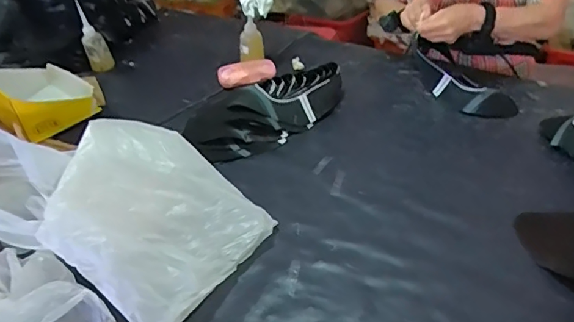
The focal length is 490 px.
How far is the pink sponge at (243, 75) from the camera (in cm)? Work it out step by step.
Edge pixels: (217, 78), (275, 67)
Real size ≈ 14.9 cm
Apparent size = sqrt((275 - 217)^2 + (78 - 67)^2) = 59 px
Distance = focal length * real size / apparent size = 490 * 14.9 / 59 = 123.7 cm
